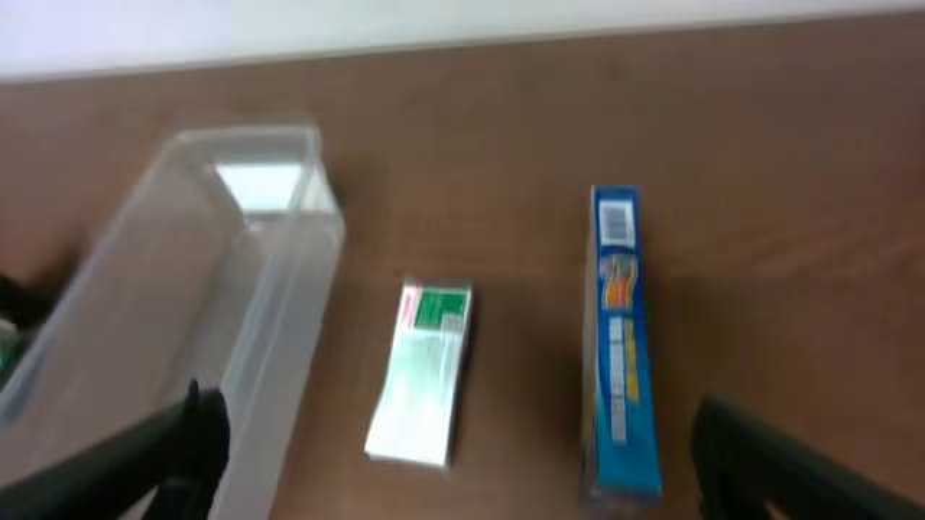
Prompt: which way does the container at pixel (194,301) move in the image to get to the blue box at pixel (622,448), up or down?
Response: down

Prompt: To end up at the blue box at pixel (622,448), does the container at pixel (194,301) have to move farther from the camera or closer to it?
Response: closer

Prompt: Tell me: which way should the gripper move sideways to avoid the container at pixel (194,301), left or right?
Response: right

